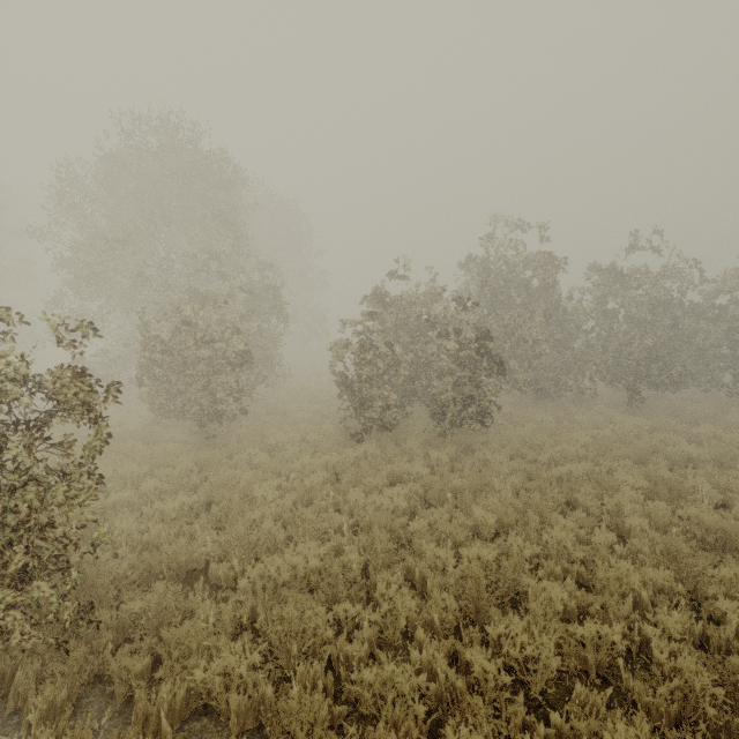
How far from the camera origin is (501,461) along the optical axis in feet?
32.6

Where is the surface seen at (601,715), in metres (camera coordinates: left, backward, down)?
(-2.02, -3.22, 3.02)

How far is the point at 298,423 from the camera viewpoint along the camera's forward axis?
13.1m

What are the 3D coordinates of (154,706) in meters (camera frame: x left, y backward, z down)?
(2.20, -3.78, 3.44)

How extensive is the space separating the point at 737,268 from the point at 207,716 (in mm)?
22440

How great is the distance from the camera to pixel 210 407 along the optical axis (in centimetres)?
1106

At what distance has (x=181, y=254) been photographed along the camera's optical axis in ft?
48.8

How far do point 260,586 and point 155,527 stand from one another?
8.49 feet

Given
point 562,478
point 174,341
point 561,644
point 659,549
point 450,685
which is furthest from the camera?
point 174,341

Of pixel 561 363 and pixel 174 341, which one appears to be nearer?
pixel 174 341

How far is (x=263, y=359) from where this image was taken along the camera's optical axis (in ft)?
58.0

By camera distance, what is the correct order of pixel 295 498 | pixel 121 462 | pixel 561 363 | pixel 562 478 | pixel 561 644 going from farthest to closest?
pixel 561 363 → pixel 121 462 → pixel 562 478 → pixel 295 498 → pixel 561 644

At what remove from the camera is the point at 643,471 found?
8.78m

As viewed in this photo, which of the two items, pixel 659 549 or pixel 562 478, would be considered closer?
pixel 659 549

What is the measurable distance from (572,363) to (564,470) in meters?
9.11

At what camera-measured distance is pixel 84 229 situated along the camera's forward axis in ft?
50.6

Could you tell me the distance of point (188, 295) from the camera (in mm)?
13273

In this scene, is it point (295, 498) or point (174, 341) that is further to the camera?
point (174, 341)

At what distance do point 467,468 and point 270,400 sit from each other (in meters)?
10.0

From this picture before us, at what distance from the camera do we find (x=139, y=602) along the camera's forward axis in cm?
452

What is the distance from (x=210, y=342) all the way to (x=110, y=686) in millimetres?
7448

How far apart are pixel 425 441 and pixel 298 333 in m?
28.3

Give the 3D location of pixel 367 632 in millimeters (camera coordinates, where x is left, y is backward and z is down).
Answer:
(20, -4355, 3096)
